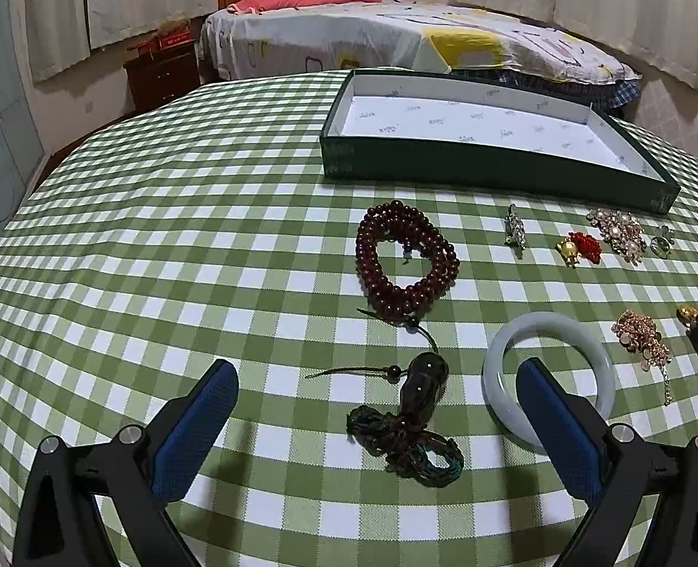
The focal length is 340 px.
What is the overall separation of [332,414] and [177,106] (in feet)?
1.648

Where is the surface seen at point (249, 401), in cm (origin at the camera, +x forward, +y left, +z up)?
(13.7, 4.4, -5.2)

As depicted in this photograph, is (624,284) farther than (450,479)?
Yes

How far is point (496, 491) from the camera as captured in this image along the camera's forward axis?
0.105m

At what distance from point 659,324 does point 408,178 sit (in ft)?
0.678

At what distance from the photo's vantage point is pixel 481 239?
0.650 feet

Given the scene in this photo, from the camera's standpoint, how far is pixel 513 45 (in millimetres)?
565

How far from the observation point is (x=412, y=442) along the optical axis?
0.118 metres

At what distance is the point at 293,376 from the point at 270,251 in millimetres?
83

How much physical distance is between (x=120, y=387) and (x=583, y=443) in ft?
0.632

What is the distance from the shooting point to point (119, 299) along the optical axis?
177mm

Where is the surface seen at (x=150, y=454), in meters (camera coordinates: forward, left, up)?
(0.065, 0.050, -0.042)

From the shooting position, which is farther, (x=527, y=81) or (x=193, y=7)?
(x=193, y=7)

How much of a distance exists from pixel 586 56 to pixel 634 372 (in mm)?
1409

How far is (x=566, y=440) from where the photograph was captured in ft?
0.226

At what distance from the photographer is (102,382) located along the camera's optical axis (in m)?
0.140

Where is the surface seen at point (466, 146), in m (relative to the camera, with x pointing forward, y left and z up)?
(0.209, -0.080, 0.094)

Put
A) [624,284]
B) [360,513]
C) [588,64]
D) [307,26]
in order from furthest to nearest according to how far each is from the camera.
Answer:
[588,64], [307,26], [624,284], [360,513]

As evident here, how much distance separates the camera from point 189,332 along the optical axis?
16.2 centimetres

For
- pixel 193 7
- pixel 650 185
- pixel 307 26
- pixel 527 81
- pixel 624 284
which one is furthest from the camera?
pixel 193 7

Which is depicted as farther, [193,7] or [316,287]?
[193,7]

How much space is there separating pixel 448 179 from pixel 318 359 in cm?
16.4

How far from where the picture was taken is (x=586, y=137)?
31.6 centimetres
